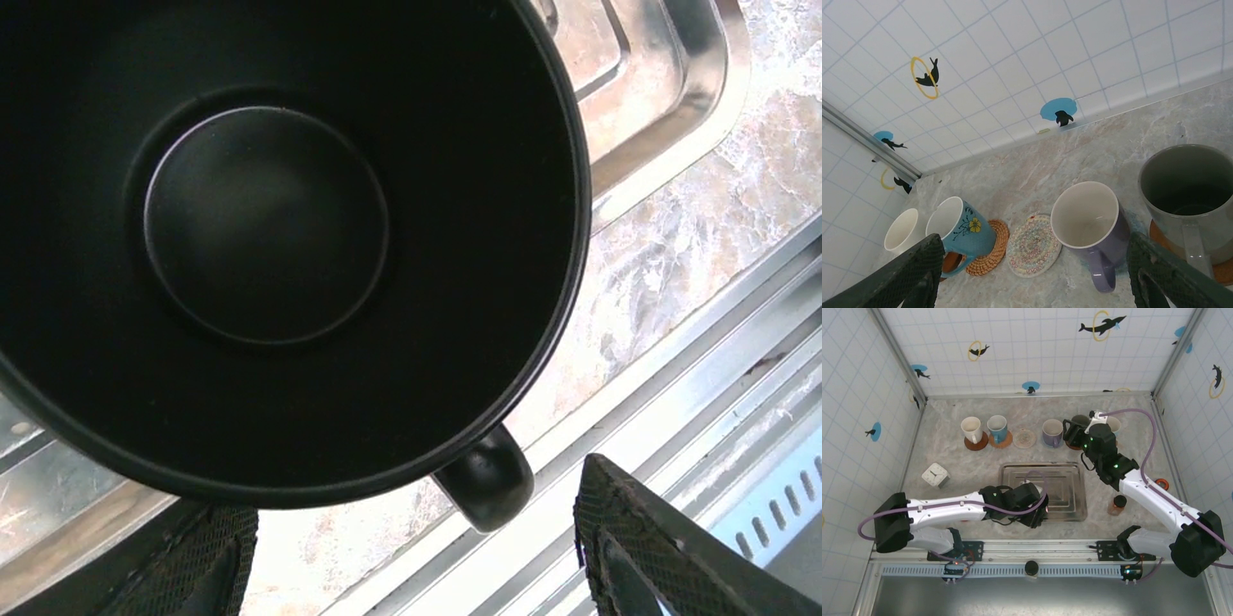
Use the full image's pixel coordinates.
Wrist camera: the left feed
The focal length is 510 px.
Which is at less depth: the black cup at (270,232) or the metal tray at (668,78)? The black cup.
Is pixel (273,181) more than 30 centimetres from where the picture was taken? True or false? False.
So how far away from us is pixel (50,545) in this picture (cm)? 14.1 centimetres.
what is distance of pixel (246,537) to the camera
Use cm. 8.9 centimetres.
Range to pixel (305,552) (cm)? 16.7 centimetres.
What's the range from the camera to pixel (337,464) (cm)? 7.4 centimetres.
